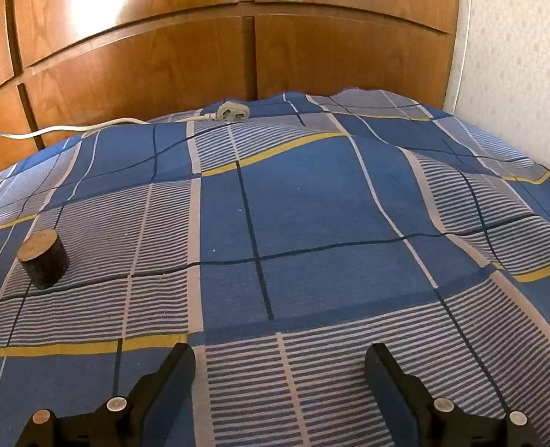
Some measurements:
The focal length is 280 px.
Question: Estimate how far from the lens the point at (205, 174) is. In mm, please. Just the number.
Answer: 235

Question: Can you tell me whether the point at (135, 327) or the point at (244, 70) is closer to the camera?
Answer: point at (135, 327)

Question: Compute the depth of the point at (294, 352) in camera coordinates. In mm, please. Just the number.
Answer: 112

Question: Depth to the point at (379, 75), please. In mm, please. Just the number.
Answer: 425

